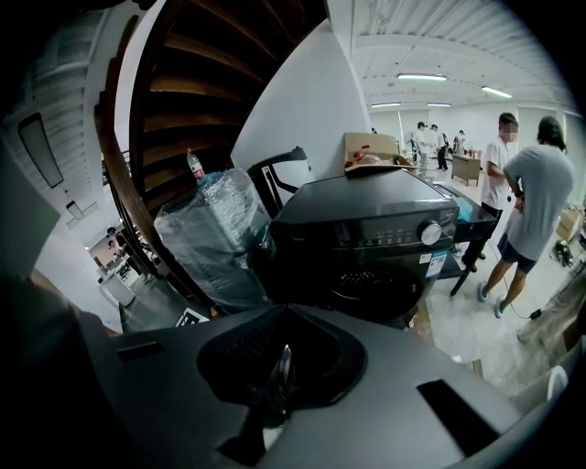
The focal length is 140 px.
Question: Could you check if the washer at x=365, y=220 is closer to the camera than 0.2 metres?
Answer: No.

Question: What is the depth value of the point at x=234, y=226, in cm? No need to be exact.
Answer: ~67 centimetres.

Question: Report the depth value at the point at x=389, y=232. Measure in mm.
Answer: ~316 millimetres.

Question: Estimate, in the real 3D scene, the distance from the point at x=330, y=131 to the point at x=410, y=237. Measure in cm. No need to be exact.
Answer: ~149 centimetres.

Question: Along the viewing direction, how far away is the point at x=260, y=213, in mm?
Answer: ~874 millimetres.

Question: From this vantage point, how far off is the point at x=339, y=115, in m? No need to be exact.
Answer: ~1.14 metres.

